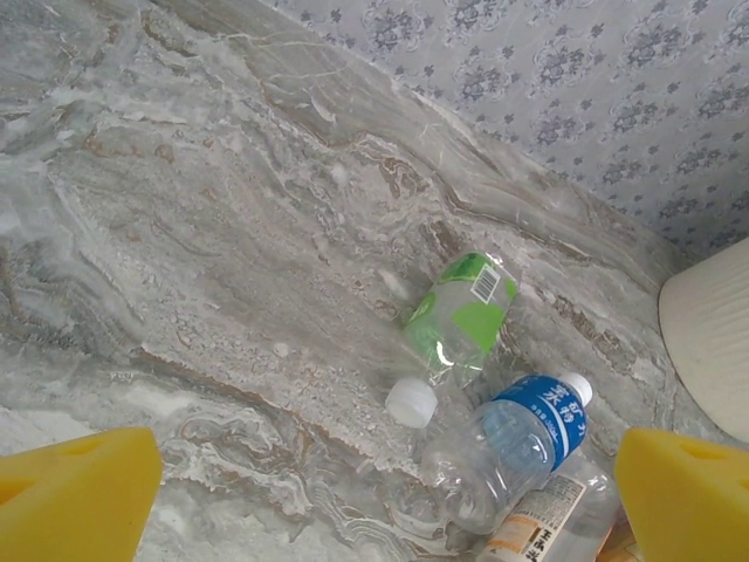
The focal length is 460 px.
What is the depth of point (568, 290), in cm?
49.3
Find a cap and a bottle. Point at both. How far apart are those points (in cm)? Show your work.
Cap: pixel (412, 398), depth ≈ 29.7 cm
Bottle: pixel (482, 465), depth ≈ 33.9 cm
Difference across the image ≈ 8.2 cm
Depth difference = 33.9 - 29.7 = 4.2 cm
Total distance = sqrt(difference across the image^2 + depth difference^2) = sqrt(8.2^2 + 4.2^2) = 9.2 cm
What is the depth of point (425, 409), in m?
0.299
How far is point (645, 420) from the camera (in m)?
0.465
